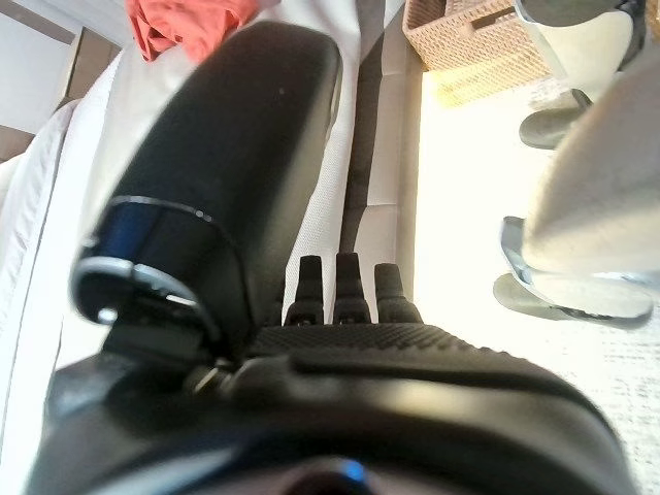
The surface at column 349, row 84 is at a depth of 50.3 cm.
The distance from the surface at column 125, row 151 to the surface at column 387, row 119 is 51.0 cm.
The front-to-back separation from the surface at column 380, row 236 back to the surface at column 143, row 124 is 9.4 cm.
